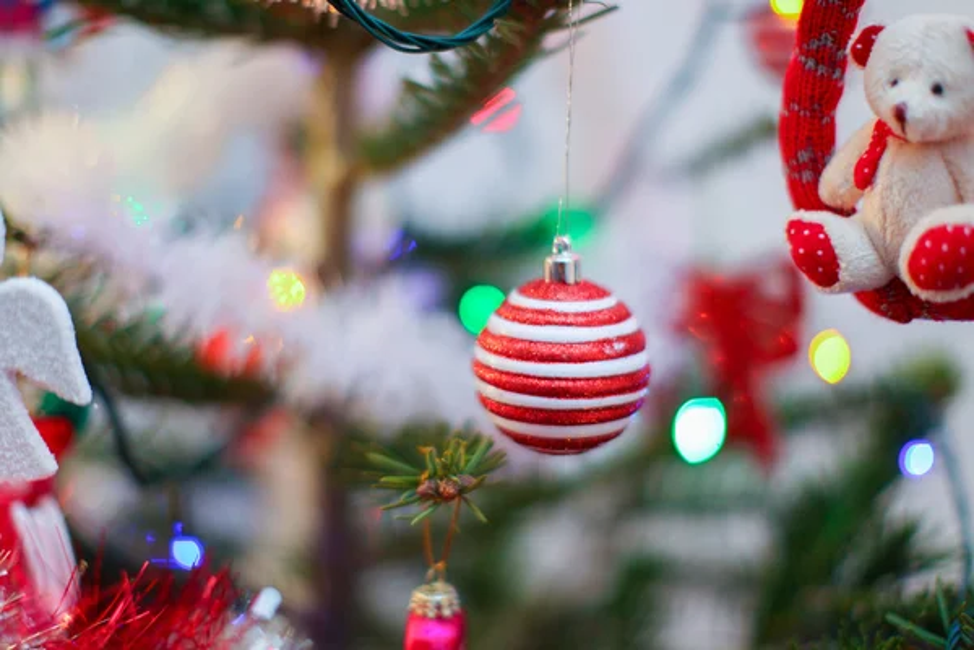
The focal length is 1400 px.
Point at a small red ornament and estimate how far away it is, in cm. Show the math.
Location: (745, 343)
Edge pixels: (744, 273), (767, 467)
Span in pixels = sqrt((767 - 744)^2 + (467 - 273)^2) = 195 px
Physical span: about 9.5 cm
Distance from the camera = focal length * physical span / span in pixels = 1400 * 9.5 / 195 = 68.2 cm
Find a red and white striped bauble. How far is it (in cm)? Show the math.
Location: (562, 366)
Edge pixels: (544, 280), (578, 452)
Span in pixels = sqrt((578 - 544)^2 + (452 - 280)^2) = 175 px
Physical span: about 5.7 cm
Distance from the camera = focal length * physical span / span in pixels = 1400 * 5.7 / 175 = 45.6 cm
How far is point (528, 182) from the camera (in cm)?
77.1
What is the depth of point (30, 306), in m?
0.416
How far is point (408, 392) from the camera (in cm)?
56.2
